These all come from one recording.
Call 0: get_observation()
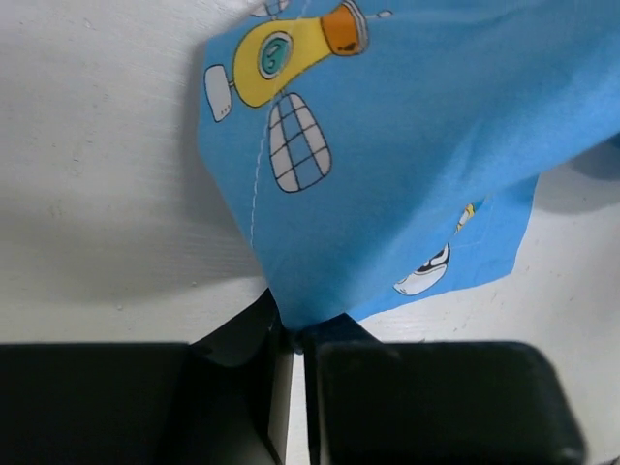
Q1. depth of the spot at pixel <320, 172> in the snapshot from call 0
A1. Maybe 3.9 in.

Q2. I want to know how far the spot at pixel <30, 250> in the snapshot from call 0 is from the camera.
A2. Close to 4.4 in.

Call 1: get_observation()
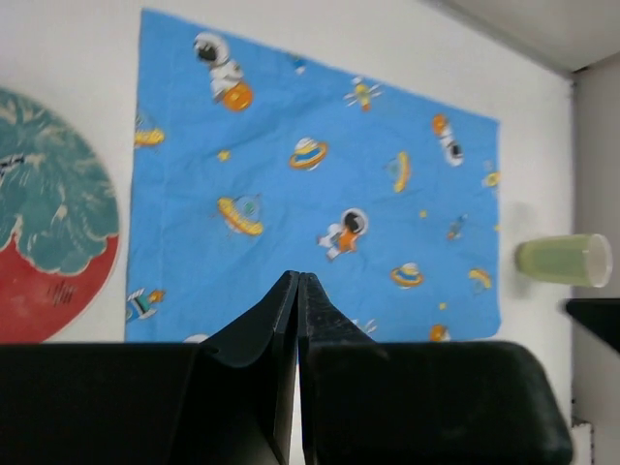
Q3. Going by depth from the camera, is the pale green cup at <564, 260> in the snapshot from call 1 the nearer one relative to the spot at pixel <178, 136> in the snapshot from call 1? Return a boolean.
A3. false

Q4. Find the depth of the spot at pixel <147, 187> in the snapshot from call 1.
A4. 14.0 in from the camera.

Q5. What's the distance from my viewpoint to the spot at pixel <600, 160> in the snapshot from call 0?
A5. Somewhere near 8.0 in.

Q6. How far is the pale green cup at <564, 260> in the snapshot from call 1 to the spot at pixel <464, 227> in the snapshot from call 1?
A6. 6.3 in or so.

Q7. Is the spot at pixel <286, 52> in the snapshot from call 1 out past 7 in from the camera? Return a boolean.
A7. true

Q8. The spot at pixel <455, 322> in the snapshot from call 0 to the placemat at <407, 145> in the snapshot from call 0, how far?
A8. Estimated: 6.1 in.

